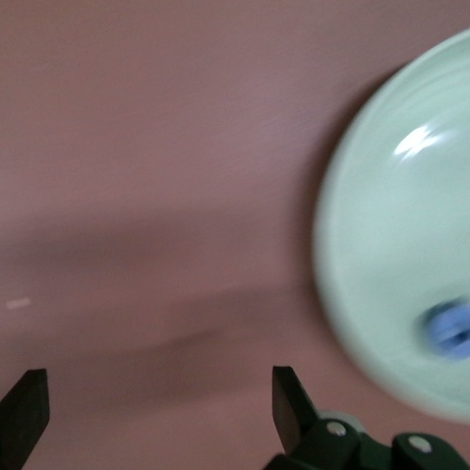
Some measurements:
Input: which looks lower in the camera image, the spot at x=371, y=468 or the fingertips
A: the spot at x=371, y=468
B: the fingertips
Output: A
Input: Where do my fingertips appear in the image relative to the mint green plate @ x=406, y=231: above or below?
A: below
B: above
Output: A
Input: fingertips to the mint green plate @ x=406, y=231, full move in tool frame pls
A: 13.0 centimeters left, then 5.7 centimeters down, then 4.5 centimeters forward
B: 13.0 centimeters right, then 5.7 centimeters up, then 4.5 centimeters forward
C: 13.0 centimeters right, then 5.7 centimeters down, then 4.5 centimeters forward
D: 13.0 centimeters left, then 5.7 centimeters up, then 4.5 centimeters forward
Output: B
